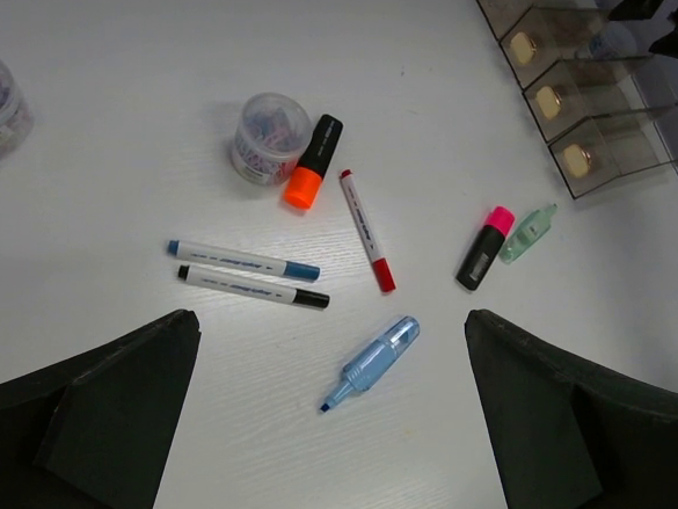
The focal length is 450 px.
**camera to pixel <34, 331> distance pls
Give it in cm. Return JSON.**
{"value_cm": 30.1}

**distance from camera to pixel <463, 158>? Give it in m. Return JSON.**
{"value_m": 0.509}

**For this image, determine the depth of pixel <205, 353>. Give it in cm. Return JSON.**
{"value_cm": 33.7}

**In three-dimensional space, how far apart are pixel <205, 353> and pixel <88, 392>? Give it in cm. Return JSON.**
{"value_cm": 25.6}

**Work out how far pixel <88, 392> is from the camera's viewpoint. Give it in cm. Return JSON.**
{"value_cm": 9.0}

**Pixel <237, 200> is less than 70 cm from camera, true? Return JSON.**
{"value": true}

